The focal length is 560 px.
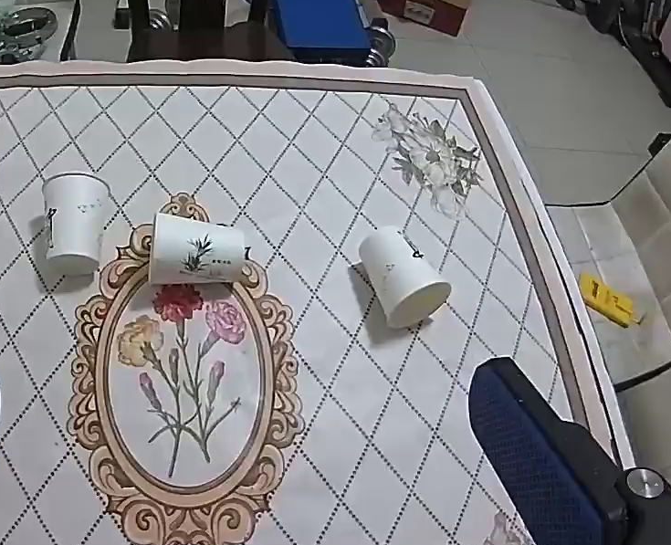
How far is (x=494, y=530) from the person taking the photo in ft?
1.653

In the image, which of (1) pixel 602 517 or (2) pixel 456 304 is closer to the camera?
(1) pixel 602 517

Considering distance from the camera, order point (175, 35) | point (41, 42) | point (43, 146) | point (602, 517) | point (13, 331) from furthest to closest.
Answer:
point (175, 35) → point (41, 42) → point (43, 146) → point (13, 331) → point (602, 517)

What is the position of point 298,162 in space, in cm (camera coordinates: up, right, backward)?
(13.5, -4.4, -68.8)

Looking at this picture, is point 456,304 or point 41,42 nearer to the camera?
point 456,304

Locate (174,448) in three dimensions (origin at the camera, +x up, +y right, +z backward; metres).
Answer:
(-0.163, -0.139, -0.480)

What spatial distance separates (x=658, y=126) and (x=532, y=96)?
2.491ft

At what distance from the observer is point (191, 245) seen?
1.709 ft

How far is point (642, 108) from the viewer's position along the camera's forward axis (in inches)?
92.91

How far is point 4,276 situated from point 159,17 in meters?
1.467

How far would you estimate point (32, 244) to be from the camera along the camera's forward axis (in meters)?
0.545

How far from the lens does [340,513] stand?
484mm

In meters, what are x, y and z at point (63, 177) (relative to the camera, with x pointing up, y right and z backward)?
(0.093, -0.274, -0.518)

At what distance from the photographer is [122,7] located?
74.72 inches

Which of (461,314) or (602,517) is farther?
(461,314)

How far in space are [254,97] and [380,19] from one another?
1.643 meters

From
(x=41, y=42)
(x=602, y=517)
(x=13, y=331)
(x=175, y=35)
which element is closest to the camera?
(x=602, y=517)

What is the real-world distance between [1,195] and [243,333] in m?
0.327

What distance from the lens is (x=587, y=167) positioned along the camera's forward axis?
6.523 feet

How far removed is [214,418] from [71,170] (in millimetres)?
341

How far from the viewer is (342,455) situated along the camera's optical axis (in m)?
0.514

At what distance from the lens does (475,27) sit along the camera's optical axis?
7.711 feet

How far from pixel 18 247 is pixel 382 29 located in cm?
177.9
